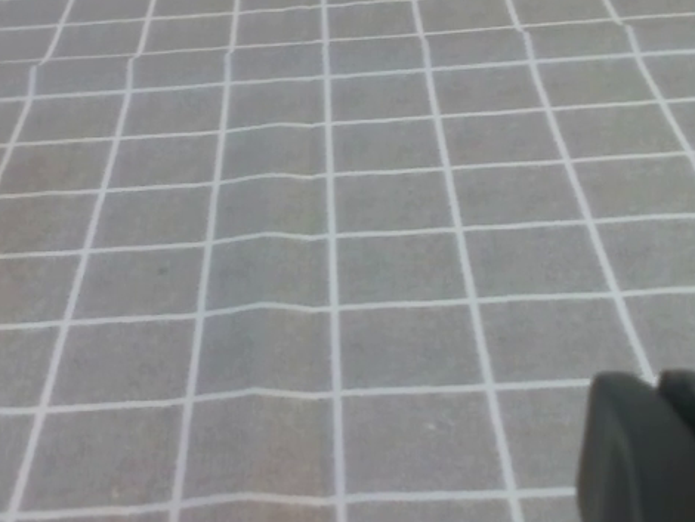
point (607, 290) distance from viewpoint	12.8 inches
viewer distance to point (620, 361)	11.8 inches
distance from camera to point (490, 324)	12.4 inches
